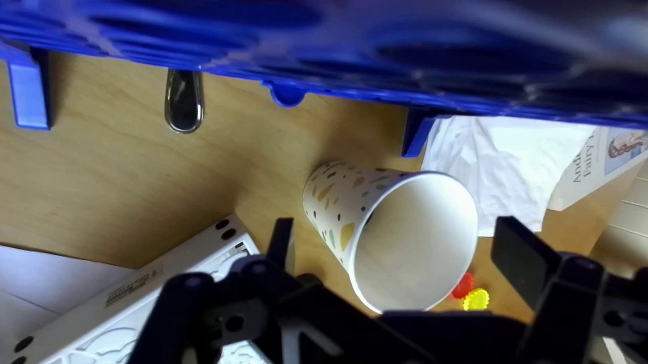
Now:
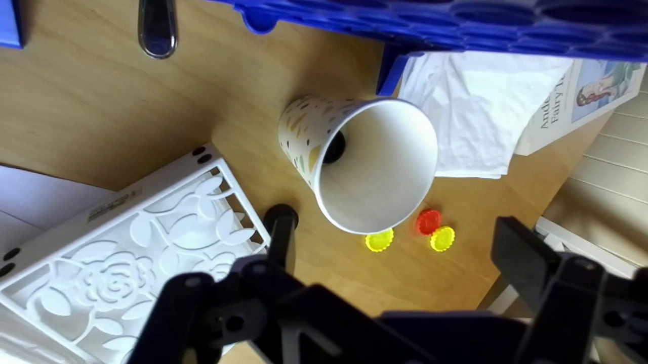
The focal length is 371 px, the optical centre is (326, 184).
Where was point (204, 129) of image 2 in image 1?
[228, 200]
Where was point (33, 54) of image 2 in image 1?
[59, 135]
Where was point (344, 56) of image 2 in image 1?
[369, 120]
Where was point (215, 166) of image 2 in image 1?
[241, 241]
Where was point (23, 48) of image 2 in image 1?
[49, 129]
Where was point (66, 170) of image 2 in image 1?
[86, 250]
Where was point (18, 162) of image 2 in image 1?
[38, 244]
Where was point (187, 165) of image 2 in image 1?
[210, 241]
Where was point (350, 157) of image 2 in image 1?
[379, 227]
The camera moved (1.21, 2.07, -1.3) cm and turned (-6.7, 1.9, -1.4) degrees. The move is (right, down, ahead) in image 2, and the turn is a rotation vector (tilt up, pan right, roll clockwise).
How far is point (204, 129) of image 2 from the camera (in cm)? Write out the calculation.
Same point in image 1: (228, 200)
Lens distortion: small
Without the rotation = (228, 200) rotated by (6.7, -1.9, 1.4) degrees = (215, 154)
Parallax in y = 154 − 129 = 25 px
Pixels from centre = 154 − 184 = -30 px
Depth = (focal length × move down − pixels from centre × move ahead) / parallax = (371 × 2.07 − (-30) × (-1.3)) / 25 = (767.97 − 39) / 25 = 728.97 / 25 = 29.2 cm
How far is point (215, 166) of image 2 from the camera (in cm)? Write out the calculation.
Same point in image 1: (241, 241)
Lens distortion: small
Without the rotation = (241, 241) rotated by (6.7, -1.9, 1.4) degrees = (228, 195)
Parallax in y = 195 − 166 = 29 px
Pixels from centre = 195 − 184 = 11 px
Depth = (focal length × move down − pixels from centre × move ahead) / parallax = (371 × 2.07 − 11 × (-1.3)) / 29 = (767.97 − (-14.3)) / 29 = 782.27 / 29 = 27.0 cm
